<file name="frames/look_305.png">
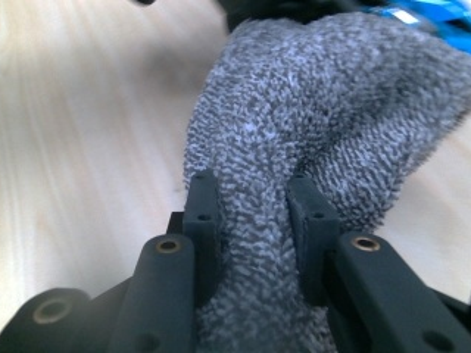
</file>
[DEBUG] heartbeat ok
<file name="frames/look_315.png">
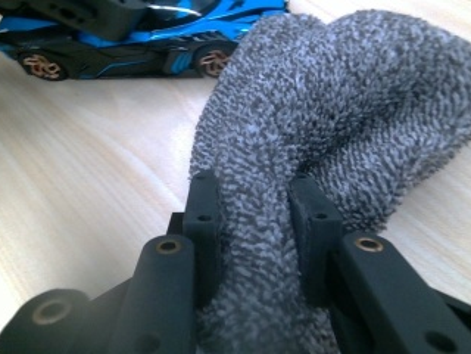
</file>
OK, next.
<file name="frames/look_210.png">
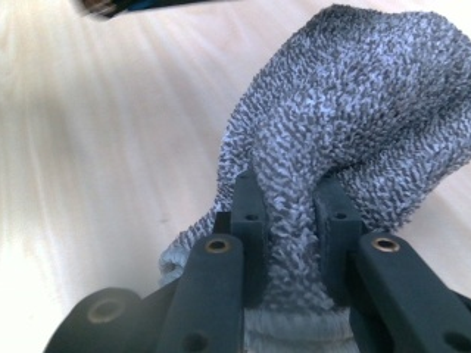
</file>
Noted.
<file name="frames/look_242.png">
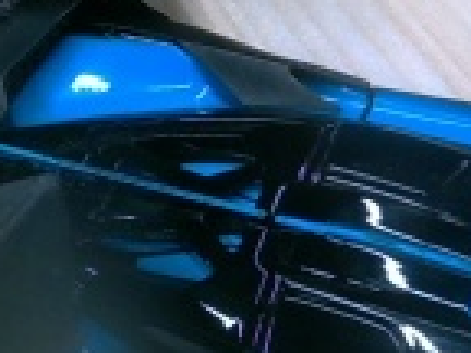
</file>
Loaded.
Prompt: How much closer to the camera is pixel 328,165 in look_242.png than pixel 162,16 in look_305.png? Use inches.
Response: 6.1 inches.

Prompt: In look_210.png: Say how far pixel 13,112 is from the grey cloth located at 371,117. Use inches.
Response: 10.8 inches.

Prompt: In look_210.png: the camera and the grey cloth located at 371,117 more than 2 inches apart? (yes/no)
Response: Yes.

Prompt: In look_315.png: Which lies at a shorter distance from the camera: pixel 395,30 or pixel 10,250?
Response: Pixel 395,30.

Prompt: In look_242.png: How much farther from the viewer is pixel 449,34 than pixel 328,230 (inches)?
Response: 2.1 inches.

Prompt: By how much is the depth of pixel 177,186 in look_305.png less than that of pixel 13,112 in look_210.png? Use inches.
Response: 3.1 inches.

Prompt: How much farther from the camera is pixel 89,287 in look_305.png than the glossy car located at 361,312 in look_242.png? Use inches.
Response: 2.8 inches.

